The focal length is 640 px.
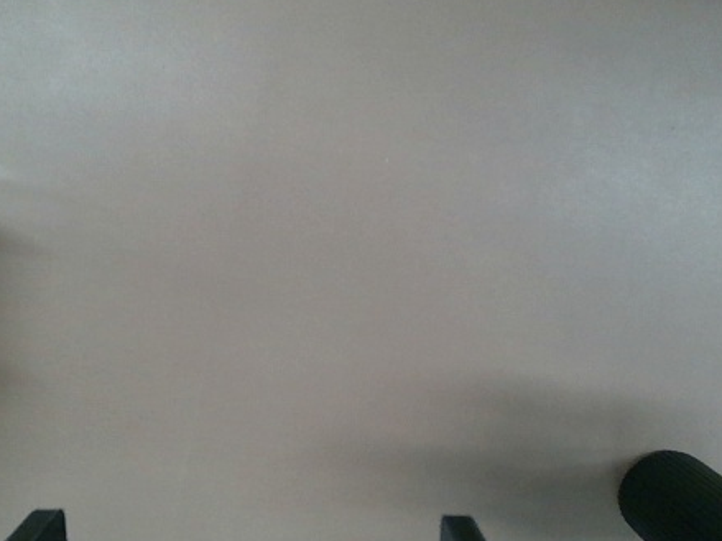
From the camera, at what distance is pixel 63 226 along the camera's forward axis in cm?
57.3

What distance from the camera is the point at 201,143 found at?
0.57 meters

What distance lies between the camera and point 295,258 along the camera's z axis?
0.60 metres

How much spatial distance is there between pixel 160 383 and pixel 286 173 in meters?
0.24

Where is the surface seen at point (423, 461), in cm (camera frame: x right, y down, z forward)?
(6.1, 19.0, 63.4)

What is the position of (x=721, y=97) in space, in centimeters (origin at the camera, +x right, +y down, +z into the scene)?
(32.5, -15.6, 61.4)

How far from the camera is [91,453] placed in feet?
1.98

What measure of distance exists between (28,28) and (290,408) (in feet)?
1.39

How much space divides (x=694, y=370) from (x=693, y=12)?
0.33 metres

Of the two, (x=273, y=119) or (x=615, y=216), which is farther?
(x=615, y=216)

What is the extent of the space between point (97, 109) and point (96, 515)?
1.310ft

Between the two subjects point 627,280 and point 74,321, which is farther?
point 627,280

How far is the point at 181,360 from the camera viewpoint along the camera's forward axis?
599mm

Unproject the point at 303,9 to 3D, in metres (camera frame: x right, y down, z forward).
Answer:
(-0.052, -0.231, 0.569)

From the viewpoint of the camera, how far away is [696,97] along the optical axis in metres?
0.61

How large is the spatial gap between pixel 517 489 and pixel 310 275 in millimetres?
301

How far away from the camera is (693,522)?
54.9 centimetres

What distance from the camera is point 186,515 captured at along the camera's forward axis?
2.033 feet

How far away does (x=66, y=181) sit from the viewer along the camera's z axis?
1.863 feet

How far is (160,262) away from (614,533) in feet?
1.74
